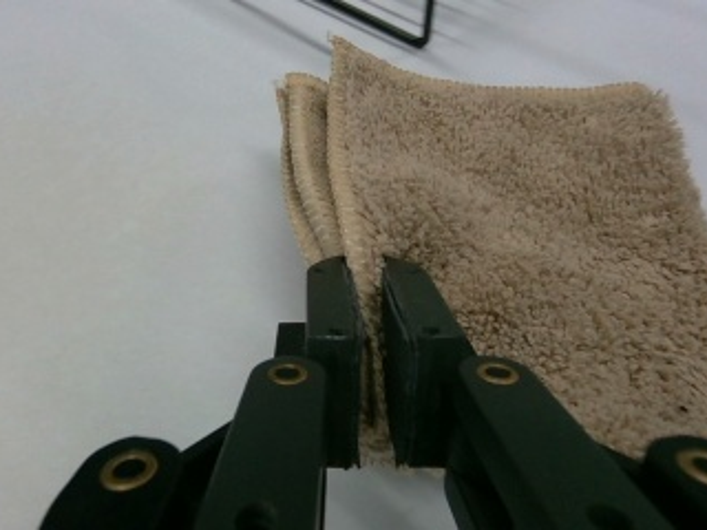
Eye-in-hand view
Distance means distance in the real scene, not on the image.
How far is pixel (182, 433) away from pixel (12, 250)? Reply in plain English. Roughly 10.0 cm in a straight line.
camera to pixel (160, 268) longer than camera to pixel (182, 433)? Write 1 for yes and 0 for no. 1
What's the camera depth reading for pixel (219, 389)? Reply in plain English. Estimated at 14.3 cm.
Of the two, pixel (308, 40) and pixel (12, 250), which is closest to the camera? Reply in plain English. Pixel (12, 250), I think.
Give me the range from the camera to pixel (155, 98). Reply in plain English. 20.7 cm.
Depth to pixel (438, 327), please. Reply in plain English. 7.9 cm or so.
